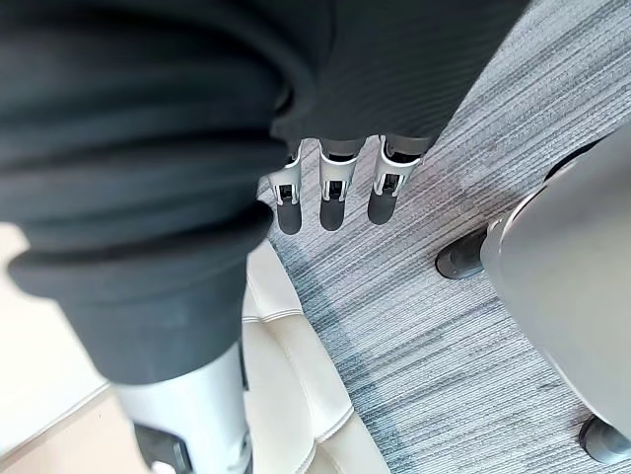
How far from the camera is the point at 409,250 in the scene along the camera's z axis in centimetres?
56.9

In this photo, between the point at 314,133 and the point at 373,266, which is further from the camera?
the point at 373,266

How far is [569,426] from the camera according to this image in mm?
484

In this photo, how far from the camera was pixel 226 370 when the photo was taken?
0.068 metres

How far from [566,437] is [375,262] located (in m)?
0.426

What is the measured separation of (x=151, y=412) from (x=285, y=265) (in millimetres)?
613

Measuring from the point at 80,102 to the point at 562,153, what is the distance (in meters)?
0.629

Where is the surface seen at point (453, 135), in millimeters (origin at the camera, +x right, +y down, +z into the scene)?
(261, -205, 535)

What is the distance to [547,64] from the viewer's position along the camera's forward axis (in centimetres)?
47.8

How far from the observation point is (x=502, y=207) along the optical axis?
50.5 cm

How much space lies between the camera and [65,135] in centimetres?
3.8

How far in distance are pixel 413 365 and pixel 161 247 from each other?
2.009ft

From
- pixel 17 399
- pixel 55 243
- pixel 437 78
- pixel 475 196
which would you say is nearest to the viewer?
pixel 55 243

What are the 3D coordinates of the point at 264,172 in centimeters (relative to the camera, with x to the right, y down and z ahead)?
(-0.8, -1.5, 5.9)

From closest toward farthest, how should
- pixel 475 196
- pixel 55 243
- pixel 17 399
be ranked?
pixel 55 243, pixel 17 399, pixel 475 196

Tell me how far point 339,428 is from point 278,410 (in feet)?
0.500

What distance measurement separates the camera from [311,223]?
2.141ft

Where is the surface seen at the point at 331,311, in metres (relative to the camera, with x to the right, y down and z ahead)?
(0.051, 0.131, 0.633)

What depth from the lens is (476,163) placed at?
0.520m

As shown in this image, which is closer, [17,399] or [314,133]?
[314,133]

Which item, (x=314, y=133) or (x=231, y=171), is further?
(x=314, y=133)

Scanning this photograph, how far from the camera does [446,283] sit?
546mm

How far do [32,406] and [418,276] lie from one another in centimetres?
55.2
